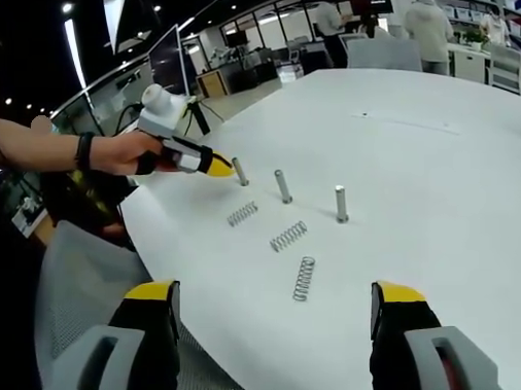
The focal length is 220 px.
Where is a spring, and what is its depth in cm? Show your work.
Location: (290, 235)
Opposite edges: (273, 247), (305, 225)
Apparent size = sqrt((305 - 273)^2 + (247 - 225)^2) = 39 px
Physical size ≈ 5.4 cm
Distance from the camera = focal length * physical size / apparent size = 220 * 5.4 / 39 = 30.5 cm
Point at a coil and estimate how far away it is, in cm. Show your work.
Location: (249, 209)
Opposite edges: (228, 223), (256, 205)
Apparent size = sqrt((256 - 228)^2 + (223 - 205)^2) = 33 px
Physical size ≈ 5.5 cm
Distance from the camera = focal length * physical size / apparent size = 220 * 5.5 / 33 = 36.7 cm
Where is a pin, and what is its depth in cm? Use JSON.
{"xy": [286, 196], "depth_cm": 33.8}
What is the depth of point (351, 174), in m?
0.352
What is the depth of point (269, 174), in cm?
42.3
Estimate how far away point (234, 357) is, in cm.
18.2
